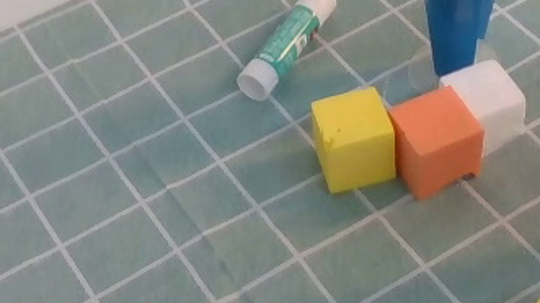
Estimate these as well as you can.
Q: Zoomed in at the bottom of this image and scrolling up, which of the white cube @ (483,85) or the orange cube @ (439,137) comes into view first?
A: The orange cube
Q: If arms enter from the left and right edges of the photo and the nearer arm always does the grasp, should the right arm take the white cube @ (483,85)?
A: Yes
